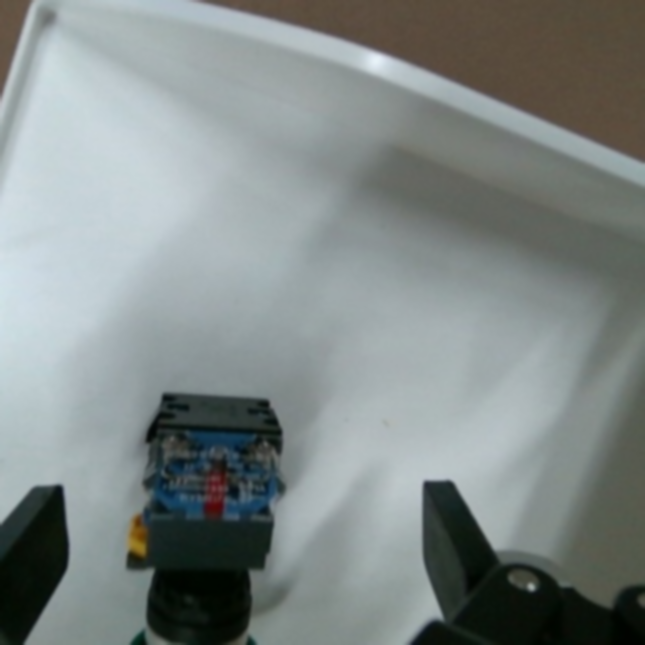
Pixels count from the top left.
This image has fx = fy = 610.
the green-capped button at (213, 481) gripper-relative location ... left by 8mm; up by 4mm; back by 2mm
